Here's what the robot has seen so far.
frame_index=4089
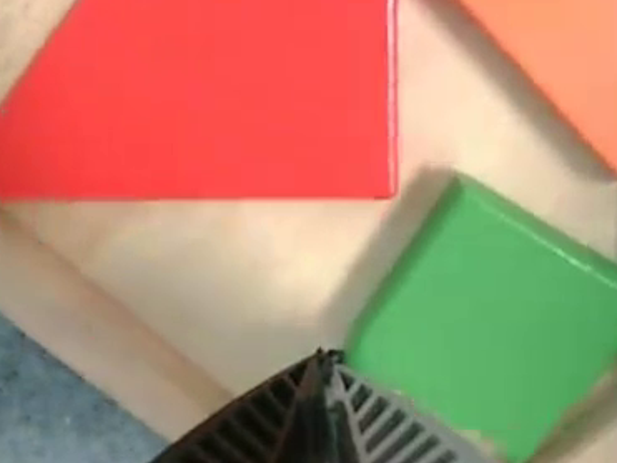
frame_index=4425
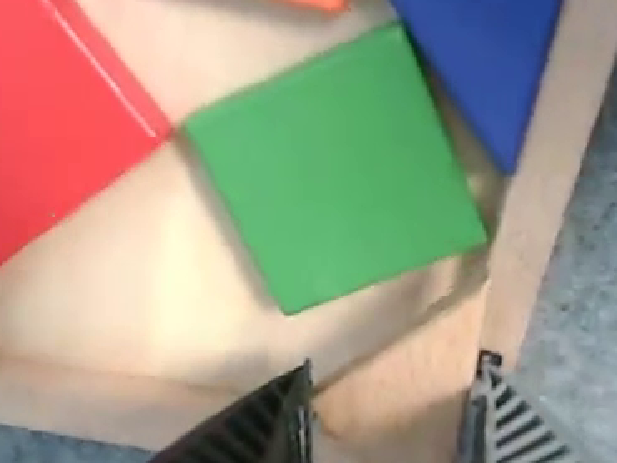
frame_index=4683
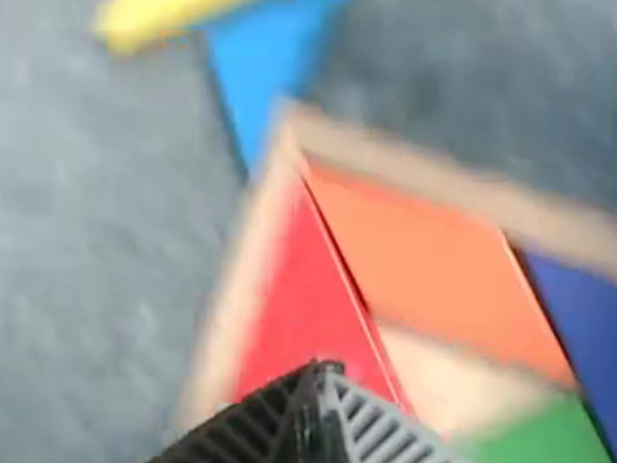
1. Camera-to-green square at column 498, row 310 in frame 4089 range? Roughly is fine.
The camera is 0.11 meters from the green square at column 498, row 310 in frame 4089.
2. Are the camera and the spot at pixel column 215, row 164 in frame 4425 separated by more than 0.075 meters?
yes
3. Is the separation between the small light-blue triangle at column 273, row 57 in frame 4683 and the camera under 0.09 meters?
no
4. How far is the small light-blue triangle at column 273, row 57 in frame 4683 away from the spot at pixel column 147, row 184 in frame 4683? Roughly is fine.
Around 0.05 meters.
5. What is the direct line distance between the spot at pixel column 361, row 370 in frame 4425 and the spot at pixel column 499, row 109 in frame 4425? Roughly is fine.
The distance is about 0.05 meters.
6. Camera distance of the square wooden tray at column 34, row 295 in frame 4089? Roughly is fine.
About 0.12 meters from the camera.
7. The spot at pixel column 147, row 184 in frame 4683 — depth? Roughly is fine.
Around 0.21 meters.
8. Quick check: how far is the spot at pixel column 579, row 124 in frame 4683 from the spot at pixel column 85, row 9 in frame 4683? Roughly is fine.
Straight line: 0.13 meters.
